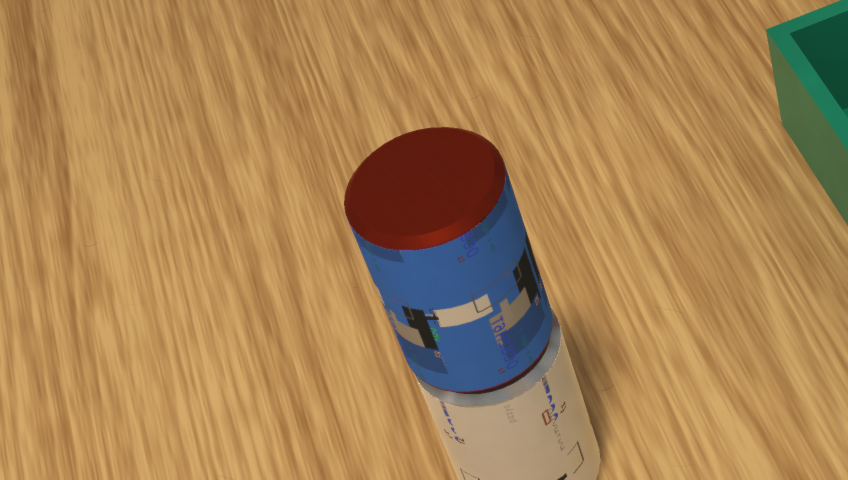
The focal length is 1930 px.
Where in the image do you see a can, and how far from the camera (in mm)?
[450, 258], 837 mm

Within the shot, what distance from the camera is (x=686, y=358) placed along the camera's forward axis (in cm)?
103.0

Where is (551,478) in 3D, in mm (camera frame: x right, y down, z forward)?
(63, 118, 954)

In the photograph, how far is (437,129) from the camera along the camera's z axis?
0.872m

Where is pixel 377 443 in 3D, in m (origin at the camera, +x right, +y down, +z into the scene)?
(-0.025, 0.110, 1.045)

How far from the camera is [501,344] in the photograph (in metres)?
0.883

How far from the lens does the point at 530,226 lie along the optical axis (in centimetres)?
112.4

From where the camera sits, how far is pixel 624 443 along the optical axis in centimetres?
100.3

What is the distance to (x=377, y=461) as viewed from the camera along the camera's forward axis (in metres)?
1.036

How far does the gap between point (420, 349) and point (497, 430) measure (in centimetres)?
6.2

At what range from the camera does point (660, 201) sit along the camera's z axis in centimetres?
111.1

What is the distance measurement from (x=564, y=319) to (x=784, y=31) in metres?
0.201

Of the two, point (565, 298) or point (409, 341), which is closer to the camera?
point (409, 341)

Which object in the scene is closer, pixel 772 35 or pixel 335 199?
pixel 772 35

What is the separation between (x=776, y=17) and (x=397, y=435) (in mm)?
366

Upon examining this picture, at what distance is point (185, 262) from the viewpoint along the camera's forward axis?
1178 mm

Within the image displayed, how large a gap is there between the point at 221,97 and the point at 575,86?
24.1cm

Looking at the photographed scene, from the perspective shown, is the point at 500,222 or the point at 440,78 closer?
the point at 500,222
